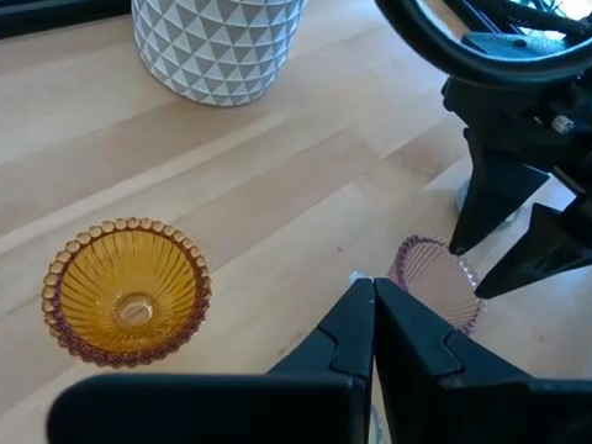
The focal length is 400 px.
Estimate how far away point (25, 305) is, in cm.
23.7
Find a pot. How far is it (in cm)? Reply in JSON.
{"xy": [216, 46], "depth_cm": 29.1}
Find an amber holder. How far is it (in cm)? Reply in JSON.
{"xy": [126, 290], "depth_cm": 22.0}
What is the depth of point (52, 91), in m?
0.299
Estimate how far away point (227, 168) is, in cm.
33.0
